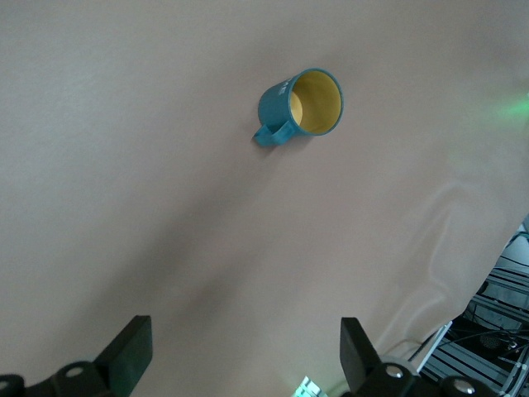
Query: Looking at the image, does the cup at pixel (x=303, y=105) sit to the right of the end effector?
Result: yes
Query: I'm the arm. In my wrist camera, how far is the cup at pixel (x=303, y=105) above or below where I'm pointing? No need to be exact.
Result: 7 in up
